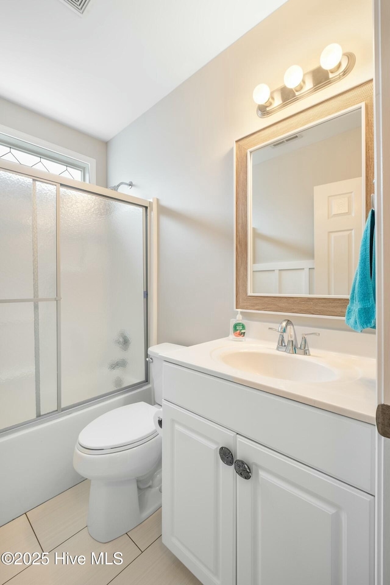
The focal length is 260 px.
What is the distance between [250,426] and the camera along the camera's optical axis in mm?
757

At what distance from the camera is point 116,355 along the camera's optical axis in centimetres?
183

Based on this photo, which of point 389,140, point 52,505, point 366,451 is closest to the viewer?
point 389,140

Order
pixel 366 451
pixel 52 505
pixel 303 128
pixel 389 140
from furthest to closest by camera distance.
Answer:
pixel 52 505, pixel 303 128, pixel 366 451, pixel 389 140

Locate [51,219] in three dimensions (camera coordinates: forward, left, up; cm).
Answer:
(151, 82, 42)

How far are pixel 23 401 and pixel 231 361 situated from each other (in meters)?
1.16

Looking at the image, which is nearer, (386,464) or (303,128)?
(386,464)

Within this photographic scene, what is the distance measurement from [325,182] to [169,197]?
1.04 metres

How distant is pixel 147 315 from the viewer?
1979mm

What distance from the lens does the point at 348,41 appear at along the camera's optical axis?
102cm

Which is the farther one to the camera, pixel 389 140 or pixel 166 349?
pixel 166 349

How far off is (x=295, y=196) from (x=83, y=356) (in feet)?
4.96

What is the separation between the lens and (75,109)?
1932 mm

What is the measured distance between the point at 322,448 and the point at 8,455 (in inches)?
56.8

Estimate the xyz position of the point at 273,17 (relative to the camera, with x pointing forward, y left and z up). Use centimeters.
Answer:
(123, -37, 129)

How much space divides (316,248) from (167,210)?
42.5 inches

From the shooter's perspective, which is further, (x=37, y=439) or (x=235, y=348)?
(x=37, y=439)

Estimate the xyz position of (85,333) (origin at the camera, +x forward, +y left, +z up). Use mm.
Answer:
(1683, 705, -264)

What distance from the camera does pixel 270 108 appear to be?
1.23 metres

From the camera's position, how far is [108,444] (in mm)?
1148

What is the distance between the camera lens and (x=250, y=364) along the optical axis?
43.4 inches

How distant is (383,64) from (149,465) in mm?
1529

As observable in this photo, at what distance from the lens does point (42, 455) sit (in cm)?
138
